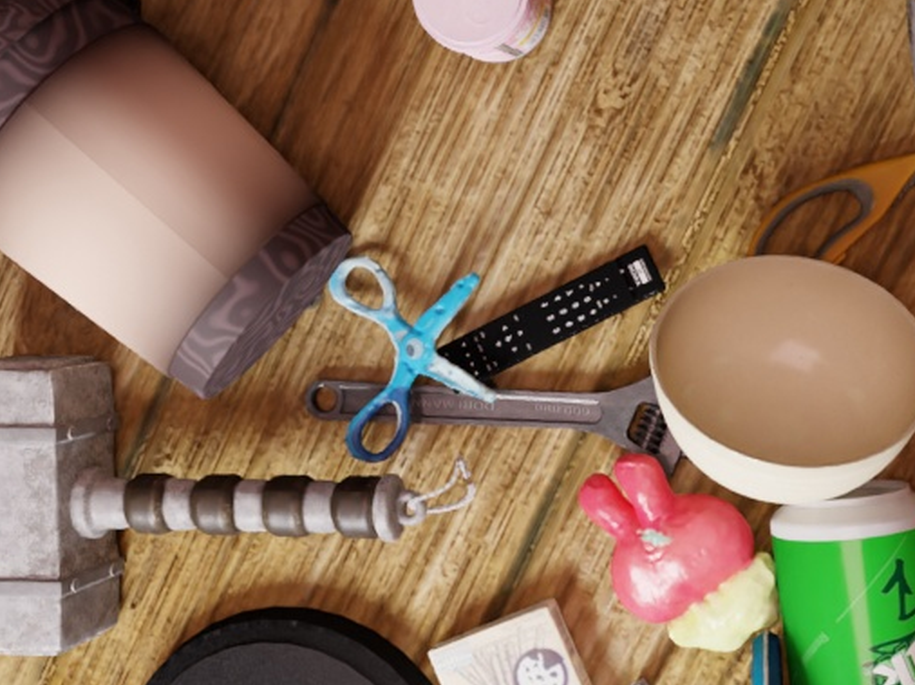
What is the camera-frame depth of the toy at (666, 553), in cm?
95.5
